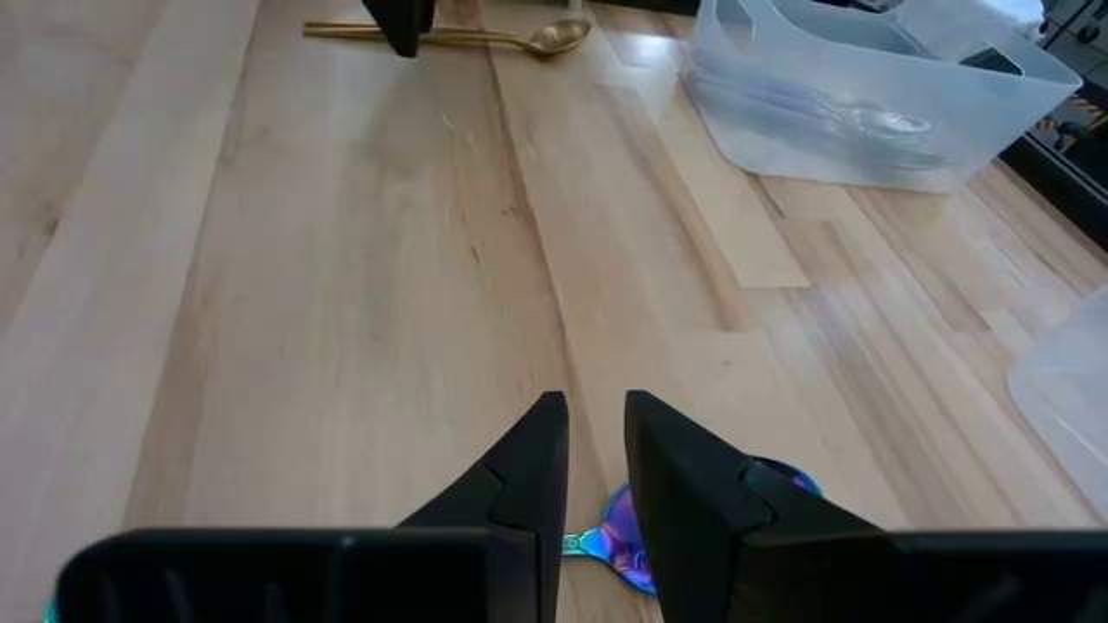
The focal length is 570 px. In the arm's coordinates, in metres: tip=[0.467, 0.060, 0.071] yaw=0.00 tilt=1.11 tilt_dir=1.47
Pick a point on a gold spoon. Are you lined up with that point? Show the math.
Gold spoon: pixel (454, 35)
Spot straight below the gripper: (532, 554)
Gap right in the image ~ -0.059 m
Gap up in the image ~ 0.315 m
Image right, in the arm's axes = (cos(yaw), sin(yaw)) = (cos(0.00), sin(0.00)) = (1.000, 0.000)
Image up, in the arm's axes = (-sin(yaw), cos(yaw)) = (0.000, 1.000)
Move = gap right * image right + gap up * image up = -0.059 * (1.000, 0.000) + 0.315 * (0.000, 1.000) = (-0.059, 0.315) m
Target = tip + move = (0.467, 0.060) + (-0.059, 0.315) = (0.408, 0.375) m
Length of the move = sqrt((-0.059)**2 + 0.315**2) = 0.320 m
Lined up (within 0.02 m)? 0.320 >= 0.02, so no
